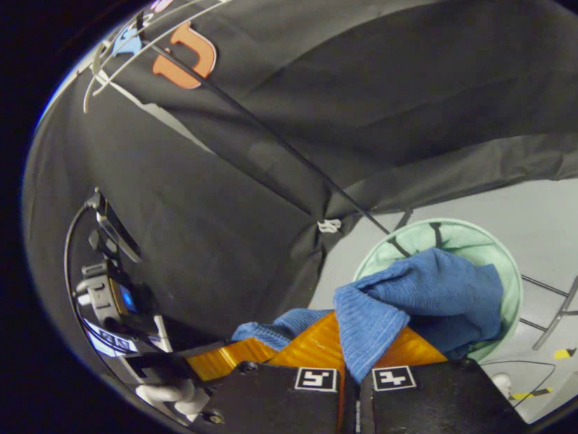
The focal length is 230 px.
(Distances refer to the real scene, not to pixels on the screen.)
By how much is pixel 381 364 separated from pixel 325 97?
0.672 metres

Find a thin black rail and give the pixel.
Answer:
[287,145]

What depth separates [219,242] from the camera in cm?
113.3

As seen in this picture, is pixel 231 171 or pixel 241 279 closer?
pixel 231 171

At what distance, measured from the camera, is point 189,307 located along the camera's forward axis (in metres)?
1.000

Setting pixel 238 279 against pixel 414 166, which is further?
pixel 238 279

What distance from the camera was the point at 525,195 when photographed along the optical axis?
0.435m

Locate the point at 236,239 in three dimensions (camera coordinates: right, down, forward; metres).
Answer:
(-0.268, 0.126, 1.118)

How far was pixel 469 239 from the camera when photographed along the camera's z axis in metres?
0.300

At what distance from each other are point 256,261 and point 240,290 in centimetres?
20.5

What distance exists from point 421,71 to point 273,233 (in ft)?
3.090

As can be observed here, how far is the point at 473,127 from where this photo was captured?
468mm

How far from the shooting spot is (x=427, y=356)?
0.211ft

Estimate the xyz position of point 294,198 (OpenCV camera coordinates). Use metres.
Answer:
(0.023, -0.085, 0.916)

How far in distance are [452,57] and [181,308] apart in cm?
150.7

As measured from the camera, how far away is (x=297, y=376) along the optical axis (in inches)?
2.50

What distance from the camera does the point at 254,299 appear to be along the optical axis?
1179 millimetres

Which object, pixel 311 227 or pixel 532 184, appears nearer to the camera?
pixel 532 184
